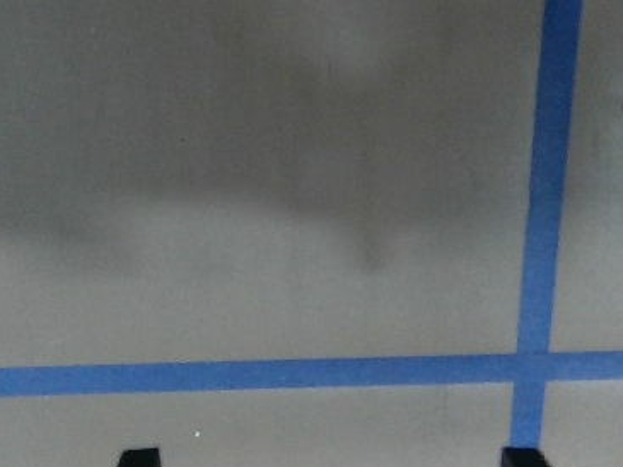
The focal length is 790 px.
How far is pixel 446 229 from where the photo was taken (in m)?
0.231

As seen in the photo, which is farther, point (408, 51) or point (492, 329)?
point (492, 329)

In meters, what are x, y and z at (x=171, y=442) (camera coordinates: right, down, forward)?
(-0.044, 0.066, 0.251)

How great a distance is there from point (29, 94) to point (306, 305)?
0.099 meters

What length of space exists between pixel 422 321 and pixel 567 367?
0.161ft

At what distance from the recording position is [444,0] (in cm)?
20.7

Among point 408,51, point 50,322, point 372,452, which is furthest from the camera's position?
point 372,452

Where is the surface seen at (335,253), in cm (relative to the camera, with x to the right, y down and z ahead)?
(0.7, 0.6, 23.1)

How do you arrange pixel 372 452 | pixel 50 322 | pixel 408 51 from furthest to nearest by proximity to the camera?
pixel 372 452, pixel 50 322, pixel 408 51

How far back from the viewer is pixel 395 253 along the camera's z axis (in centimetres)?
23.2

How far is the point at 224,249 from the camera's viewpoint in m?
0.229

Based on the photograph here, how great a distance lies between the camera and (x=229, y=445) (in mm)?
253

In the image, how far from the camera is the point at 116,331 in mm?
236

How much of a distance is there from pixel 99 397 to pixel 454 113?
0.448ft

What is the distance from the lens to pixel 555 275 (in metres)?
0.239

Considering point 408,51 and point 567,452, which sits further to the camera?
point 567,452

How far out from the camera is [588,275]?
23.9 centimetres

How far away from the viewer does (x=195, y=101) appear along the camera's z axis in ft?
0.697

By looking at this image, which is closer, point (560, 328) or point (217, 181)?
point (217, 181)

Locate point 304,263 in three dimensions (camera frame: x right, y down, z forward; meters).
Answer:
(-0.002, 0.009, 0.232)

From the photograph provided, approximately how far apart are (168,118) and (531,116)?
100mm

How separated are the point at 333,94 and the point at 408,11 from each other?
0.030 meters

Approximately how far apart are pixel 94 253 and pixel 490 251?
11.5 centimetres
